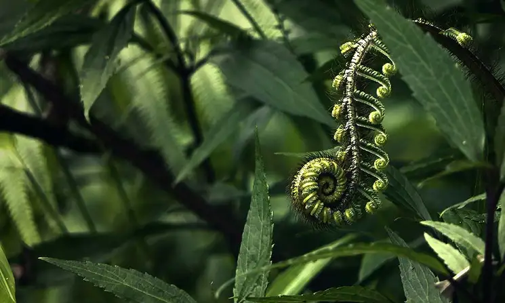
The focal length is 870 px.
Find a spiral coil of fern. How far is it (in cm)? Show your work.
Pixel: (355, 140)
Endpoints: (328, 224), (375, 29)
Apparent size = sqrt((375 - 328)^2 + (224 - 29)^2) = 201 px
Real size: about 13.5 cm
Distance from the camera = focal length * real size / apparent size = 870 * 13.5 / 201 = 58.4 cm
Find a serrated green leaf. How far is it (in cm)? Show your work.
Pixel: (352, 252)
Endpoints: (216, 291), (436, 258)
Apparent size = sqrt((436 - 216)^2 + (291 - 258)^2) = 222 px
Real size: about 11.7 cm
Distance from the camera = focal length * real size / apparent size = 870 * 11.7 / 222 = 45.9 cm
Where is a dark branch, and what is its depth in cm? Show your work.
Pixel: (135, 156)
Endpoints: (7, 56), (240, 237)
Apparent size = sqrt((240 - 7)^2 + (237 - 56)^2) = 295 px
Real size: about 32.2 cm
Distance from the camera = focal length * real size / apparent size = 870 * 32.2 / 295 = 95.0 cm
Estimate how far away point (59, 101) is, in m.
0.912
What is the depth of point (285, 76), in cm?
73.4
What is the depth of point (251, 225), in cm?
55.0
